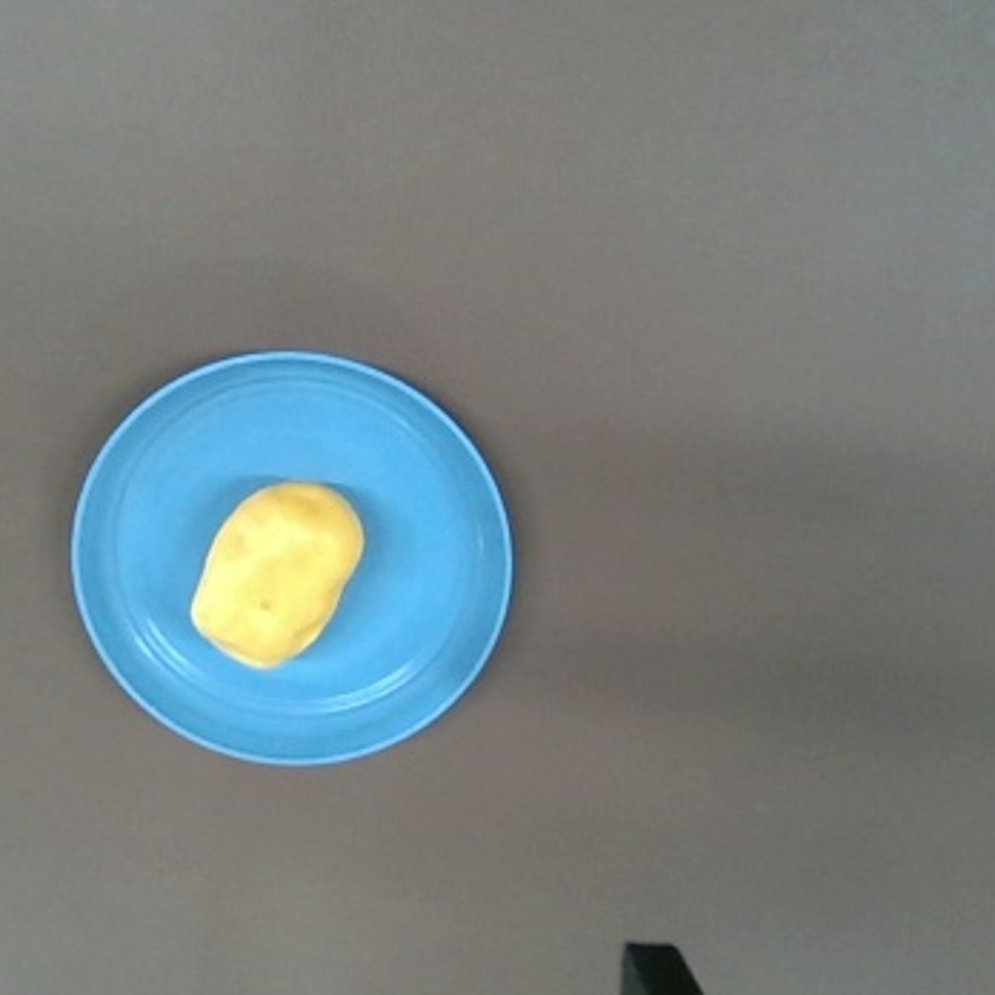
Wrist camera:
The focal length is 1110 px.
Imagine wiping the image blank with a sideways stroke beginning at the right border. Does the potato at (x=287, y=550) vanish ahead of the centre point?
no

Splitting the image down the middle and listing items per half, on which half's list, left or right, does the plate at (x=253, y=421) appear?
left

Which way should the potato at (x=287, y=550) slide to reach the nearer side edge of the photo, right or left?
left

